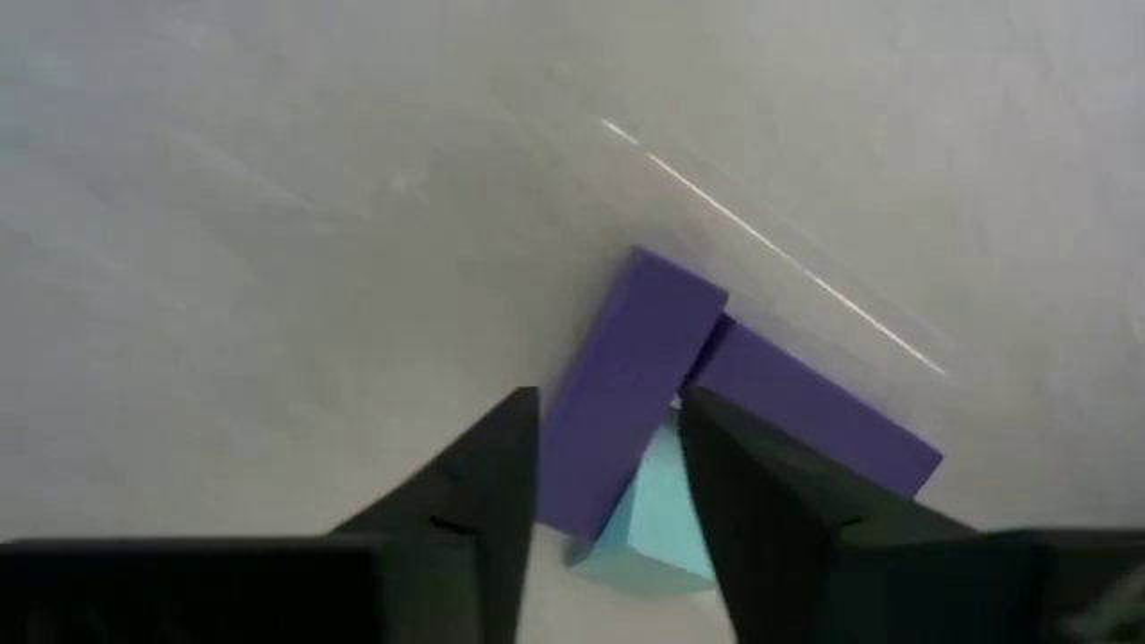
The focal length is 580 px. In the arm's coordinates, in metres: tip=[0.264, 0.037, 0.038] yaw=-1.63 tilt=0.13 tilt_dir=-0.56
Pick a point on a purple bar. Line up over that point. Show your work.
Purple bar: at (621, 389)
Where the gripper would land: (602, 353)
Error right in the picture ≈ 0.005 m
Error up in the picture ≈ -0.010 m
Picture right, in the arm's axes = (cos(yaw), sin(yaw)) = (cos(-1.63), sin(-1.63)) = (-0.059, -0.998)
Picture up, in the arm's axes = (-sin(yaw), cos(yaw)) = (0.998, -0.059)
Move = error right × picture right + error up × picture up = 0.005 × (-0.059, -0.998) + (-0.010) × (0.998, -0.059) = (-0.010, -0.004) m
Target = tip + move = (0.264, 0.037) + (-0.010, -0.004) = (0.254, 0.033) m
Length of the move = √((-0.010)² + (-0.004)²) = 0.011 m
Lined up before the move (within 0.02 m)? 0.011 < 0.02, so yes
